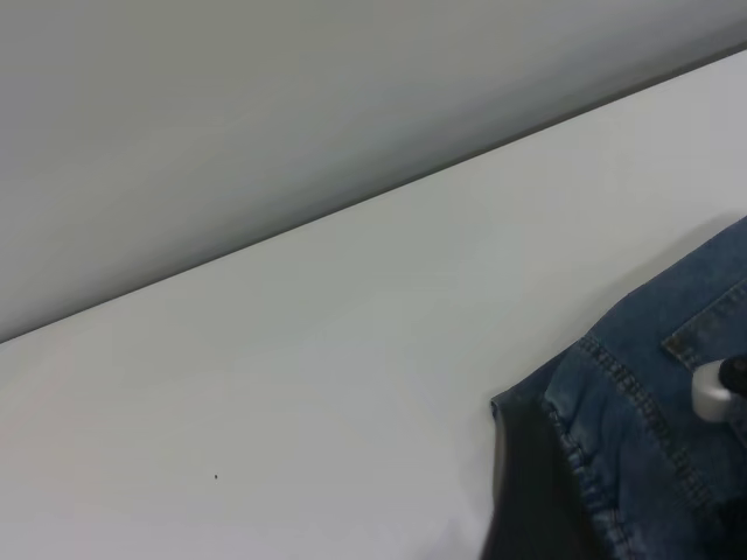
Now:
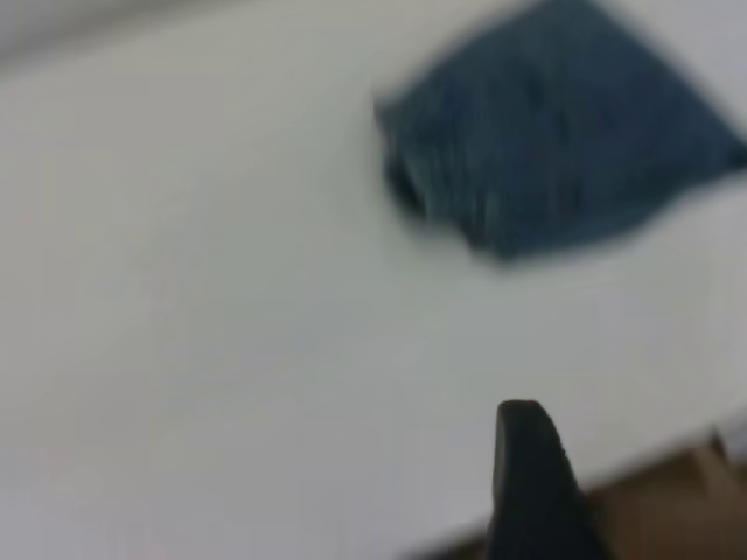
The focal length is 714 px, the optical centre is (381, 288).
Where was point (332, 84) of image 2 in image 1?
[407, 387]
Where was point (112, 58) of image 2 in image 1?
[138, 332]
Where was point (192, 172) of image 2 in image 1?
[227, 524]
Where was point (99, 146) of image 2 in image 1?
[116, 472]
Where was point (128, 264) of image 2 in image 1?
out of view
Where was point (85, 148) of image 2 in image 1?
[99, 475]
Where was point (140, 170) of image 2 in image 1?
[163, 517]
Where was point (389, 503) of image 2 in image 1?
out of view
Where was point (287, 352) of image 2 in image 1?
out of view
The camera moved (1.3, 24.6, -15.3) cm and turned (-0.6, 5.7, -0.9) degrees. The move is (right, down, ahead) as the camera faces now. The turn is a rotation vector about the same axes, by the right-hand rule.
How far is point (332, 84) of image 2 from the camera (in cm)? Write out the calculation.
Same point in image 1: (407, 387)
Lens distortion: small
With the camera's turn undone = (407, 387) rotated by (0.6, -5.7, 0.9) degrees = (334, 379)
Disparity in y = 379 - 84 = 295 px
Pixels from centre = 379 - 288 = 91 px
Depth = (focal length × move down - pixels from centre × move ahead) / disparity = (714 × 24.6 - 91 × (-15.3)) / 295 = (17564.4 - (-1392.3)) / 295 = 18956.7 / 295 = 64.3 cm
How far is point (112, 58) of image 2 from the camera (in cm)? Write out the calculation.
Same point in image 1: (138, 332)
Lens distortion: small
With the camera's turn undone = (138, 332) rotated by (0.6, -5.7, 0.9) degrees = (55, 322)
Disparity in y = 322 - 58 = 264 px
Pixels from centre = 322 - 288 = 34 px
Depth = (focal length × move down - pixels from centre × move ahead) / disparity = (714 × 24.6 - 34 × (-15.3)) / 264 = (17564.4 - (-520.2)) / 264 = 18084.6 / 264 = 68.5 cm
